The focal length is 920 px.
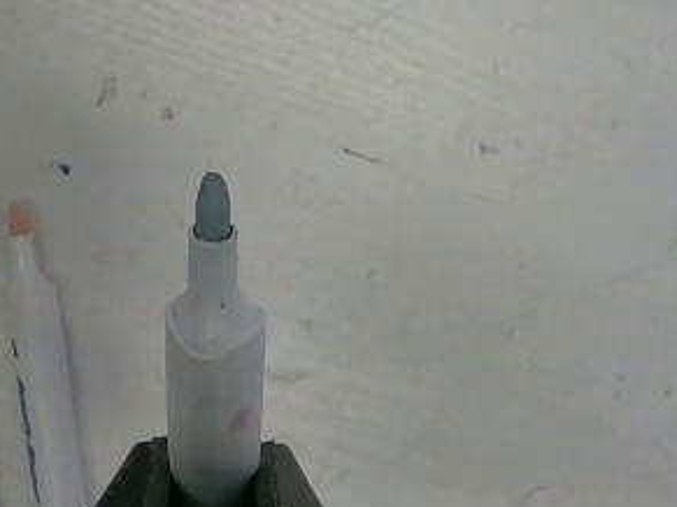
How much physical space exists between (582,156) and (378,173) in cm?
5.4

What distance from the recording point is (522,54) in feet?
0.772

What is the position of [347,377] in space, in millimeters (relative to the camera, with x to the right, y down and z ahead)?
(2, 32, 239)

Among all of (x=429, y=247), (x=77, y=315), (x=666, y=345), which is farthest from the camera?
(x=666, y=345)

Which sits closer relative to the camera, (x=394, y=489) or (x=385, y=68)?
(x=385, y=68)

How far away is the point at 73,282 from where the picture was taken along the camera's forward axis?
0.708 feet

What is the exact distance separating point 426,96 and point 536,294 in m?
0.060

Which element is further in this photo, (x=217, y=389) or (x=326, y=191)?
(x=326, y=191)

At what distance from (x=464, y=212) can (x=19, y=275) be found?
0.366 feet

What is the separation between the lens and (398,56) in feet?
0.746

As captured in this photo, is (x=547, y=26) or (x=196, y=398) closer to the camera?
(x=196, y=398)

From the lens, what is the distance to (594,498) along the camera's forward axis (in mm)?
265

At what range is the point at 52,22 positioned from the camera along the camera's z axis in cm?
20.4

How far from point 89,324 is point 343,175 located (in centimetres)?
7.2

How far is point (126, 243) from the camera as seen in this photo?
217 millimetres

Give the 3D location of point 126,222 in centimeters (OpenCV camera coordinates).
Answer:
(-5.1, -0.8, 21.7)

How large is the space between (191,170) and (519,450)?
4.65 inches

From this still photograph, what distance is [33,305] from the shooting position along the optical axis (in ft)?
0.698

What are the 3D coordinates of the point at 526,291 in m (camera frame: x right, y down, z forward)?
(0.049, 0.010, 0.248)

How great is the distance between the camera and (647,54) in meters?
0.244

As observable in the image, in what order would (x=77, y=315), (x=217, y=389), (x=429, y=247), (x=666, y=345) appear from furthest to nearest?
(x=666, y=345)
(x=429, y=247)
(x=77, y=315)
(x=217, y=389)

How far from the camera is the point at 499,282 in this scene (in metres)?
0.245
